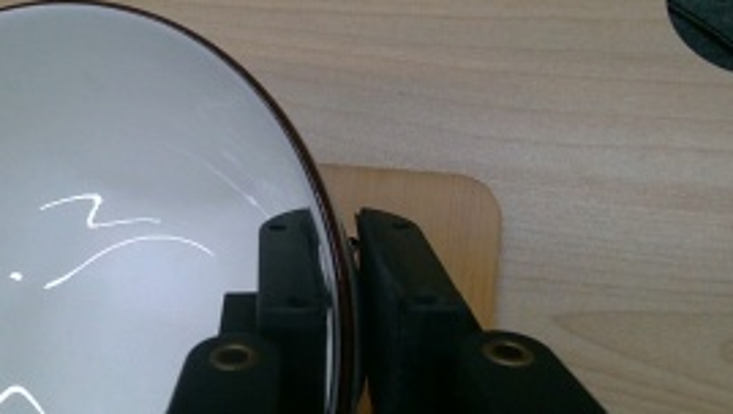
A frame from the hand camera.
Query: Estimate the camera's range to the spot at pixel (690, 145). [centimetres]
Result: From the lens, the spot at pixel (690, 145) is about 17.8 centimetres away.
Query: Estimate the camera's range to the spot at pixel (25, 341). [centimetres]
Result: From the lens, the spot at pixel (25, 341) is about 15.8 centimetres away.
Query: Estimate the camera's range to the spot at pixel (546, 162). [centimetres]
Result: From the lens, the spot at pixel (546, 162) is about 18.1 centimetres away.
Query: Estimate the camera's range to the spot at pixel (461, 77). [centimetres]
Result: From the lens, the spot at pixel (461, 77) is about 19.0 centimetres away.
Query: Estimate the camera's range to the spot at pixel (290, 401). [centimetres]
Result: From the lens, the spot at pixel (290, 401) is about 7.4 centimetres away.
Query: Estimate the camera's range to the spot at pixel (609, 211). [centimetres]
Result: From the lens, the spot at pixel (609, 211) is about 17.5 centimetres away.
